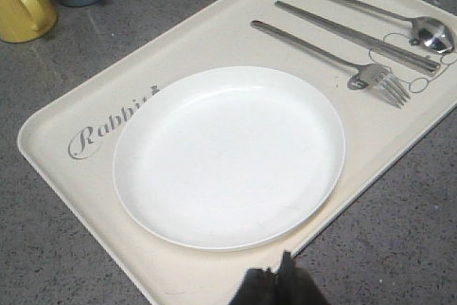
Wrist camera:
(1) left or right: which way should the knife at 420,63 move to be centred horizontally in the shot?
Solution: left
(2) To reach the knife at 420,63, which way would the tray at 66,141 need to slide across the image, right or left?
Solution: right
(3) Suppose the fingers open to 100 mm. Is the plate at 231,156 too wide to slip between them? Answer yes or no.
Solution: yes
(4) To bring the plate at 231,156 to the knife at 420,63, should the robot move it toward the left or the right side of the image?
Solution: right
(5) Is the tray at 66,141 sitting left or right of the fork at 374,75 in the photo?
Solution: left
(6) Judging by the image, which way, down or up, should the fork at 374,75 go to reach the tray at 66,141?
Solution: down
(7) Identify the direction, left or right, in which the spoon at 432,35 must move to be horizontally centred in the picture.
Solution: left
